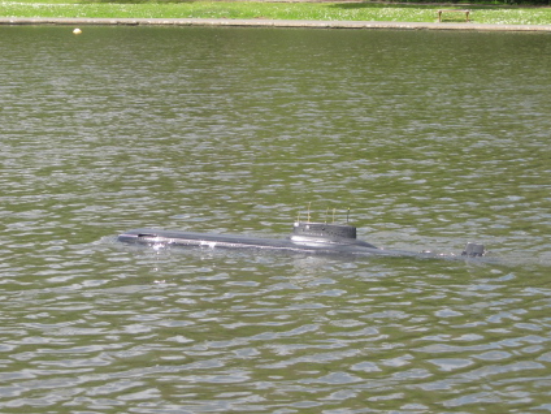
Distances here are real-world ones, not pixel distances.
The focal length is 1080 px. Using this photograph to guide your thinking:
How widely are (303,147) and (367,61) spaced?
15855 millimetres

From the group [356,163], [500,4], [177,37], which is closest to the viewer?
[356,163]

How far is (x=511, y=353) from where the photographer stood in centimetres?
1147

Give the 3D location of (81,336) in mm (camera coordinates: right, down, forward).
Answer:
(-2139, 1424, 11771)

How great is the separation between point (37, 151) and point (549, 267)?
11.4m

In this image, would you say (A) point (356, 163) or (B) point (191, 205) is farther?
(A) point (356, 163)

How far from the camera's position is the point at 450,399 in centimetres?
1025

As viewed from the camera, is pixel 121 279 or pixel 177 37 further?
pixel 177 37

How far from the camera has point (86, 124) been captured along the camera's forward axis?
25219 millimetres

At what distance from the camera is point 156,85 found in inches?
1262

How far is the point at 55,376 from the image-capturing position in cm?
1064

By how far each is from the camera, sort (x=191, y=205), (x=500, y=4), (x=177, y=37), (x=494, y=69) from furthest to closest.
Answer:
(x=500, y=4)
(x=177, y=37)
(x=494, y=69)
(x=191, y=205)

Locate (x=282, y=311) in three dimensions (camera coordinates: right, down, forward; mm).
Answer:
(84, 1233, 12704)

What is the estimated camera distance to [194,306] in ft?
42.3

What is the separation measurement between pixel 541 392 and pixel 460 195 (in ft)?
27.3

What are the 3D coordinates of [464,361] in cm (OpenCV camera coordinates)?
(195, 159, 1120)

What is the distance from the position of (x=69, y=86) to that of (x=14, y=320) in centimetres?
1990

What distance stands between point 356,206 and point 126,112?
10.8 m

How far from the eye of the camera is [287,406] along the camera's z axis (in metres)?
10.0

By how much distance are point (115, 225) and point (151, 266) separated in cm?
207

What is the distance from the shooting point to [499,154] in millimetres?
22207

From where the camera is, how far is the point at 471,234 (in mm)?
15943

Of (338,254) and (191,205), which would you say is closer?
(338,254)
